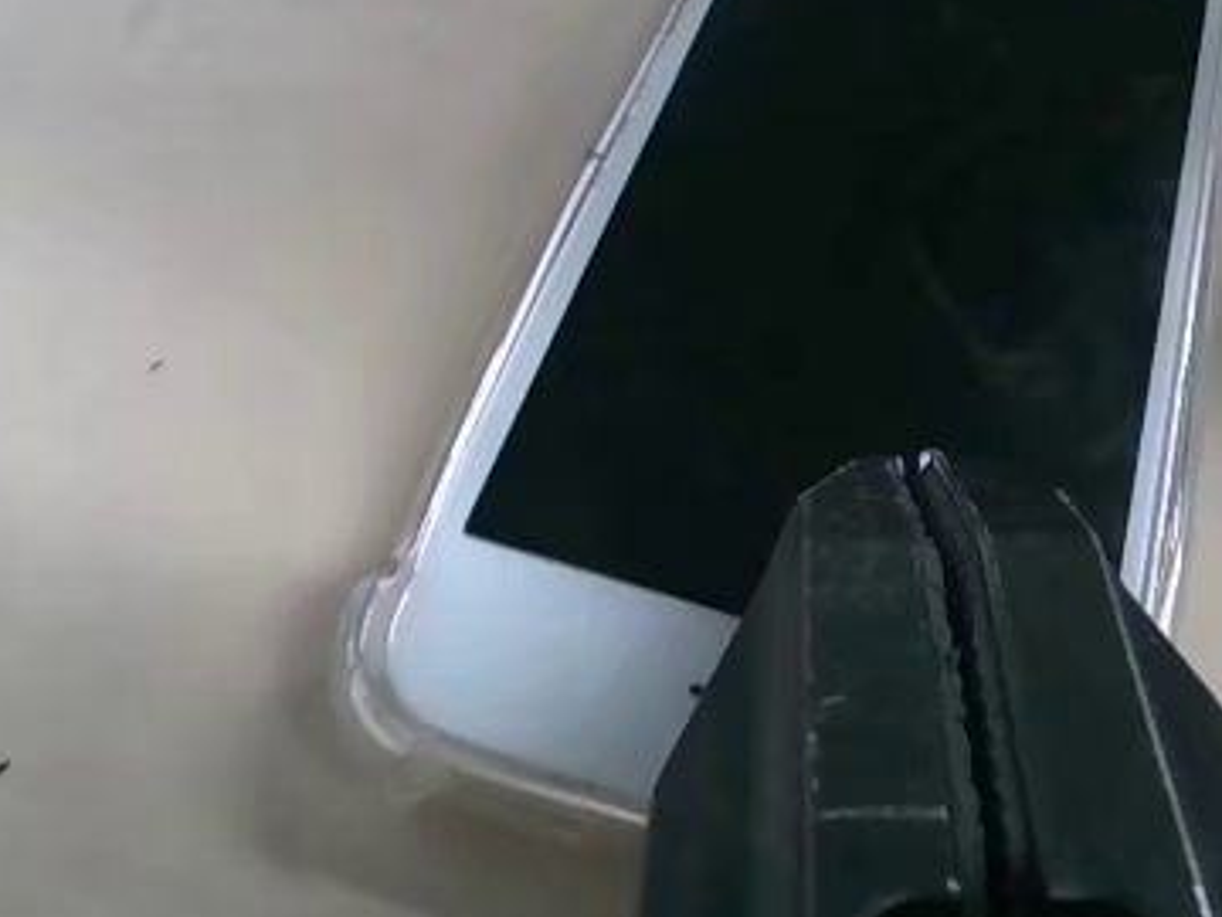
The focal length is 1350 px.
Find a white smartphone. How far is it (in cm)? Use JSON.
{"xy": [891, 212], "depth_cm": 12.8}
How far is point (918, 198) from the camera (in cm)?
12.9
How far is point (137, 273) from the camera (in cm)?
11.8
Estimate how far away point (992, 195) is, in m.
0.131
